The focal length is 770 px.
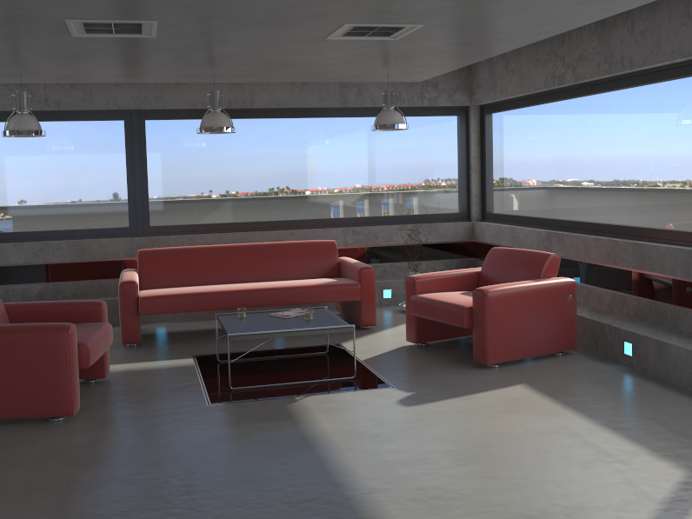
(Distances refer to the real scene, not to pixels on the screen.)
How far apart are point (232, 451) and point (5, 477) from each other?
128cm

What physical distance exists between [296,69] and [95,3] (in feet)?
10.5

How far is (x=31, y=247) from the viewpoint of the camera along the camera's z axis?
866 cm

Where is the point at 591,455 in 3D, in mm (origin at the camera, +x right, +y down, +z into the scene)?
(1396, 1112, 4495)

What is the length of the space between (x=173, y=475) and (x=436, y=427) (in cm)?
171

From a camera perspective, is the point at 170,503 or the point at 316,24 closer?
the point at 170,503

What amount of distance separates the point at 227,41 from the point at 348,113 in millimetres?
4081

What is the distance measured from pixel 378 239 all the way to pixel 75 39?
5169mm

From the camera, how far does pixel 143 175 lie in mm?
9002

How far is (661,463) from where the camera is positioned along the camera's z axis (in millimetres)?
4350

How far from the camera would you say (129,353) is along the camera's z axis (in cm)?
728

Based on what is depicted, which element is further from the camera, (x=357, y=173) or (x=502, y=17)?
(x=357, y=173)

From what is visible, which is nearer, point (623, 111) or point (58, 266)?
point (623, 111)

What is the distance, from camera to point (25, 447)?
15.7 ft

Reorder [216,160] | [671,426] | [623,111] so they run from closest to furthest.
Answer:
1. [671,426]
2. [623,111]
3. [216,160]

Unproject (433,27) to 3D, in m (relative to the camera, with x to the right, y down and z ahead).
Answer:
(0.61, -1.62, 5.36)

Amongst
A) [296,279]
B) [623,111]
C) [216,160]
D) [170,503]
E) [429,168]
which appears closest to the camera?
[170,503]

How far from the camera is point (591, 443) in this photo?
468 cm

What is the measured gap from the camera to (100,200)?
29.4 feet

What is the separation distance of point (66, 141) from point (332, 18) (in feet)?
16.4

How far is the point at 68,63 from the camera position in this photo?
6407 mm

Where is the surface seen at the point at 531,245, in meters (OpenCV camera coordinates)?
(2.05, -0.16, 8.62)

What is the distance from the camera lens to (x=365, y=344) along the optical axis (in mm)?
7433
